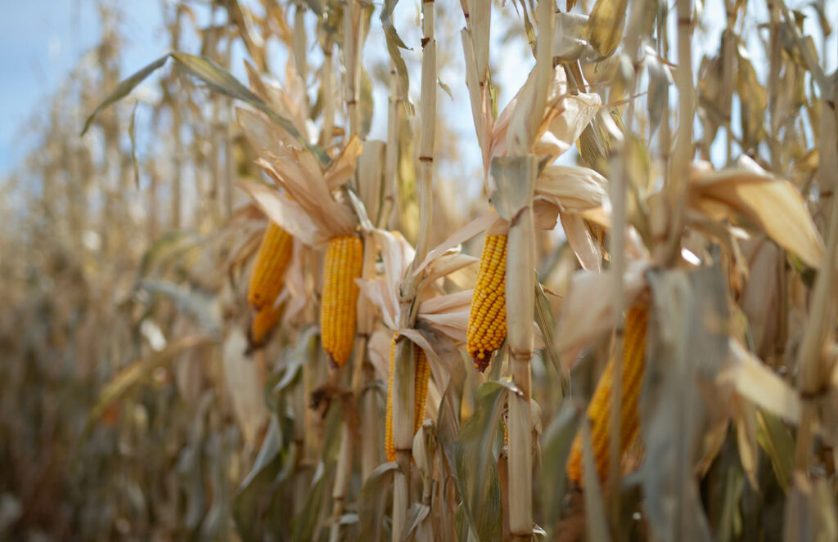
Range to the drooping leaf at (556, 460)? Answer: about 76.6 cm
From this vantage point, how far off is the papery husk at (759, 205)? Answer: about 75.6 cm
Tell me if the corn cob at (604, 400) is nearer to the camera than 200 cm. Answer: yes
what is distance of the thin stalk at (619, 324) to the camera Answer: about 73.4 cm
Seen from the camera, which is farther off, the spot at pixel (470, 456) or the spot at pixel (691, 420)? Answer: the spot at pixel (470, 456)
